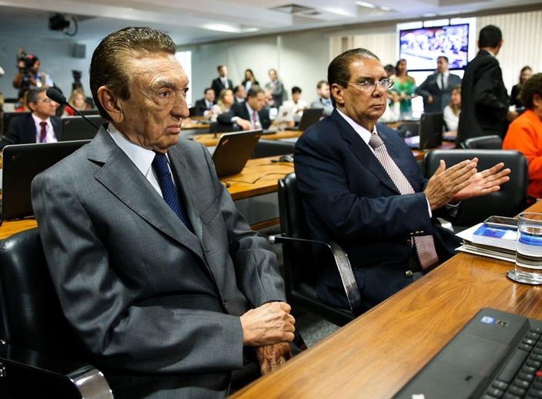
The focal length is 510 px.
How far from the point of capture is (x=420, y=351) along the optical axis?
0.86 metres

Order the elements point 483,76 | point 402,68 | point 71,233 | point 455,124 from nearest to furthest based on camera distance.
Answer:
point 71,233, point 483,76, point 455,124, point 402,68

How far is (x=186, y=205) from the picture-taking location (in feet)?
4.29

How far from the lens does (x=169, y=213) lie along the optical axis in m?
1.18

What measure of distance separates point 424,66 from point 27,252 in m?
9.96

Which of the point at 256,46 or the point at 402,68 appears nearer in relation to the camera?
the point at 402,68

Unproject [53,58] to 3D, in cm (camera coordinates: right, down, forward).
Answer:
(-639, -413, 1489)

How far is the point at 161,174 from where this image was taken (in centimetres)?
128

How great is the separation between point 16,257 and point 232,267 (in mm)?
541

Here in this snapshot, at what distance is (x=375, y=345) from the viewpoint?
0.88 meters

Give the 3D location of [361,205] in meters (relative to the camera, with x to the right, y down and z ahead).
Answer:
(0.30, 0.02, 1.66)

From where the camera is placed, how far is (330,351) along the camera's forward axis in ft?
2.83

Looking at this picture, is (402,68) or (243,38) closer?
(402,68)

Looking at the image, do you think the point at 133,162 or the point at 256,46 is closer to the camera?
the point at 133,162

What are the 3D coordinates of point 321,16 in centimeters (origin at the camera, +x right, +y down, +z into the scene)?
(102, -369, 1026)

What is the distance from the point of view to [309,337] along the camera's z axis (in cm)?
247

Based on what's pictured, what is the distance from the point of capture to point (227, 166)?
2736 mm

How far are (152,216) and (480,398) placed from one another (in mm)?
759

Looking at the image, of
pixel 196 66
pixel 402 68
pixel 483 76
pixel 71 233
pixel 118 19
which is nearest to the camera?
pixel 71 233

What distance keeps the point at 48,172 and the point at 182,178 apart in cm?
35

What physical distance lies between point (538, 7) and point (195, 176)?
30.1 ft

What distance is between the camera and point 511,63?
924 cm

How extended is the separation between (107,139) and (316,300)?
920mm
